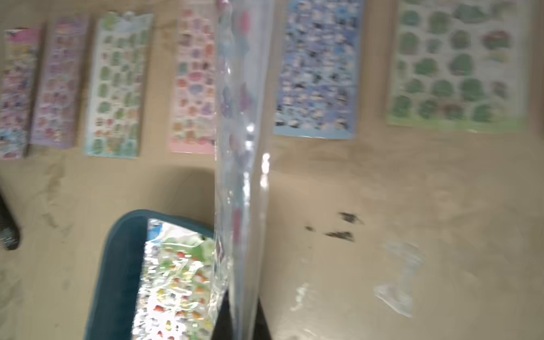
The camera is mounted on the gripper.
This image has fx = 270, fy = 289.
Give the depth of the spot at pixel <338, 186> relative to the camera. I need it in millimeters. Around 281 mm.
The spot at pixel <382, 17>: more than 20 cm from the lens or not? yes
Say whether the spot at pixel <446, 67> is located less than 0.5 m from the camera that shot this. yes
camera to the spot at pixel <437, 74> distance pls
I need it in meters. The camera is 0.263 m from the spot at pixel <437, 74>.
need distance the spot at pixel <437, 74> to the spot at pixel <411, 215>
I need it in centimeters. About 12.0 cm apart.
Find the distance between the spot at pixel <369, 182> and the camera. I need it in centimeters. Depth: 27.4 cm.
